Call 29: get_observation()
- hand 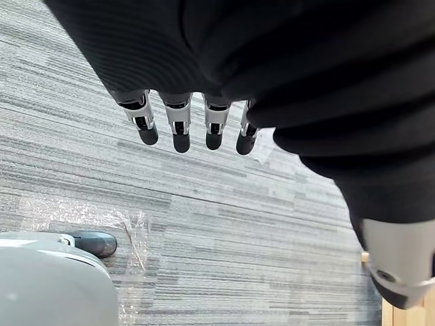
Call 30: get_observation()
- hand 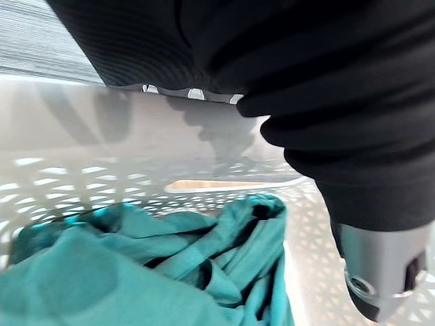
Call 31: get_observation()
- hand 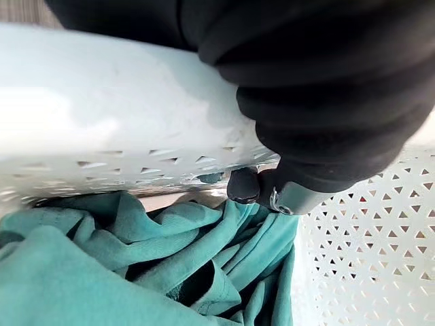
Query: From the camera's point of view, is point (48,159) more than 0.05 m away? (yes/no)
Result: Yes
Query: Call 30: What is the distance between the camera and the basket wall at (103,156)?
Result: 0.062 m
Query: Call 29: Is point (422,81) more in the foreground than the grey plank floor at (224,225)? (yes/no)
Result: Yes
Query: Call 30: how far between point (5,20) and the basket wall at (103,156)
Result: 0.901 m
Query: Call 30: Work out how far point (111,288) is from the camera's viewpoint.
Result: 0.084 m
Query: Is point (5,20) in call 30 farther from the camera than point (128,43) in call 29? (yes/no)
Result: Yes
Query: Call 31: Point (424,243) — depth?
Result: 0.156 m
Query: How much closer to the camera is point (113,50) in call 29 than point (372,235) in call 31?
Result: 0.120 m
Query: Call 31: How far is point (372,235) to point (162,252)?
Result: 0.186 m
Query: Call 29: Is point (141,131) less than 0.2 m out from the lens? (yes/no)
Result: Yes
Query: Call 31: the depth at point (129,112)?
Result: 0.053 m
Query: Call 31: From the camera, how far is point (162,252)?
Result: 0.113 m
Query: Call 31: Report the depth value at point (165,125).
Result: 0.059 m
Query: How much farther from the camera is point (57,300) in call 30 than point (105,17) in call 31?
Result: 0.022 m
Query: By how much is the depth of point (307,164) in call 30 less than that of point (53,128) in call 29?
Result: 0.458 m
